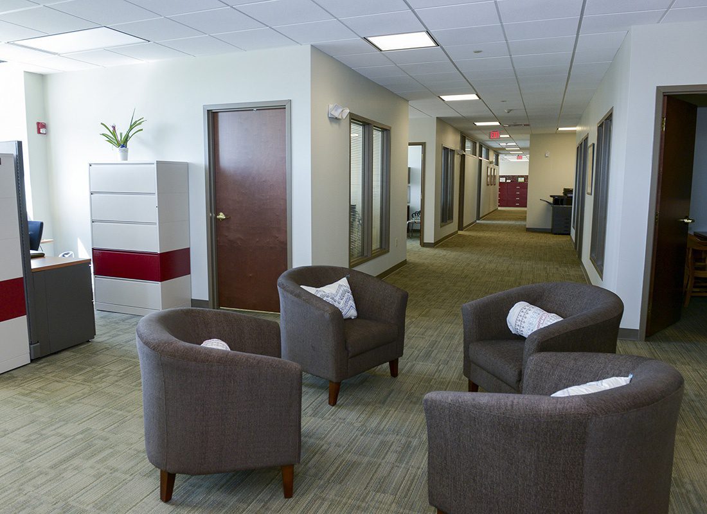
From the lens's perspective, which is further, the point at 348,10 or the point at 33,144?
the point at 33,144

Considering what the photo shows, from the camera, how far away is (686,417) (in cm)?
298

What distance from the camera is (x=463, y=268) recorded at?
7949 mm

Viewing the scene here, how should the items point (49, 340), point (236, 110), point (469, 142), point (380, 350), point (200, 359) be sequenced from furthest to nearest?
point (469, 142) > point (236, 110) > point (49, 340) > point (380, 350) > point (200, 359)

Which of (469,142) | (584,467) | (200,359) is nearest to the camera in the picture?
(584,467)

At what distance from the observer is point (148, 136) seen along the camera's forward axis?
5.44 m

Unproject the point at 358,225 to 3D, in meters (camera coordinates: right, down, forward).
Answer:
(0.06, -0.38, 6.46)

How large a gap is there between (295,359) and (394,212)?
4489 millimetres

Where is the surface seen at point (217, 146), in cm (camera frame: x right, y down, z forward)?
(-130, -106, 522)

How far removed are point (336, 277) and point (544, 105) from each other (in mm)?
6116

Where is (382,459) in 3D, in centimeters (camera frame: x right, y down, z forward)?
(14, 94, 254)

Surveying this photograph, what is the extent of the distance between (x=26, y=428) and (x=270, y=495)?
4.87 ft

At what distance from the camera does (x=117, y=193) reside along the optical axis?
16.5 ft

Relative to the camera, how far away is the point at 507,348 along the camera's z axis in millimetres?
2881

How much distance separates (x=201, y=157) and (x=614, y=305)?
3.91 meters

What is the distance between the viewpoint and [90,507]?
2.14 m

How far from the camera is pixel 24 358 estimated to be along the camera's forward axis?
3715 mm

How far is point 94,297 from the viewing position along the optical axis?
5.43 metres

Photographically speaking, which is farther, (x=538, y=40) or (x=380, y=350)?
(x=538, y=40)

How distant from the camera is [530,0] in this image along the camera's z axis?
3611 millimetres

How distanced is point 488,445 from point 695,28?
12.9 ft

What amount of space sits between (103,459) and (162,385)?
31.5 inches

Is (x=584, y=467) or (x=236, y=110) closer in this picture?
(x=584, y=467)
